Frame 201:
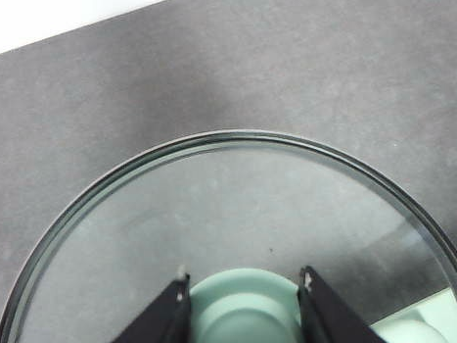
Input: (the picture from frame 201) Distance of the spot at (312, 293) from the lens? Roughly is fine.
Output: roughly 10 centimetres
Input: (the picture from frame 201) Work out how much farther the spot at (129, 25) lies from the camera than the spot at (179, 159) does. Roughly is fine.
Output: roughly 30 centimetres
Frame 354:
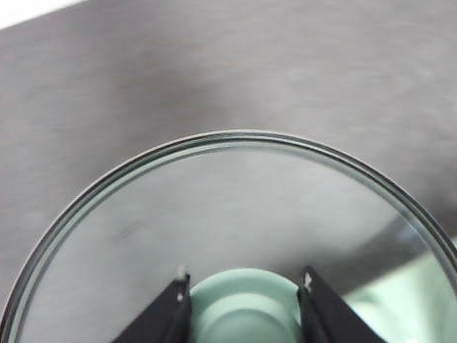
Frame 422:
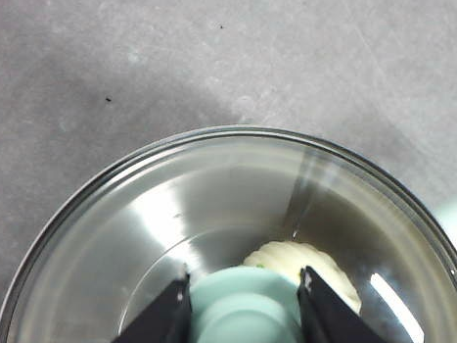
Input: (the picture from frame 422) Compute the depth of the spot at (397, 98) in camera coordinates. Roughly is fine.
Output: roughly 33 centimetres
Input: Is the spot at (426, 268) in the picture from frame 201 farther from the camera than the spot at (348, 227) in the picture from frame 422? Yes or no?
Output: yes
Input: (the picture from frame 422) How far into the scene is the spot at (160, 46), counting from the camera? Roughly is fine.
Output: roughly 34 centimetres
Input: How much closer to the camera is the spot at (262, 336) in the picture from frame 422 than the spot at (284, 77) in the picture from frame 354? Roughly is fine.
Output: 34 centimetres
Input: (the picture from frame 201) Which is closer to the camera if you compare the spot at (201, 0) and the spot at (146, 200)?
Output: the spot at (146, 200)
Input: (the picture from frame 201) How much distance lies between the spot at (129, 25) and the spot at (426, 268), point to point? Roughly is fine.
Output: roughly 37 centimetres
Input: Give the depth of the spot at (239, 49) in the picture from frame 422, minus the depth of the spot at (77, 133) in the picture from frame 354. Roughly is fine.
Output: -7 centimetres
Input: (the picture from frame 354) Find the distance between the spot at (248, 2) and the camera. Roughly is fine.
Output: roughly 47 centimetres
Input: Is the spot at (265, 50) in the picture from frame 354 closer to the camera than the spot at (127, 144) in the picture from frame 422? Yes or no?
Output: no
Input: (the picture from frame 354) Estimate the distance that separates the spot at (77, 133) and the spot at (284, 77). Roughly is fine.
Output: roughly 20 centimetres
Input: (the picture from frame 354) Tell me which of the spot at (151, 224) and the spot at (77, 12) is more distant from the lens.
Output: the spot at (77, 12)
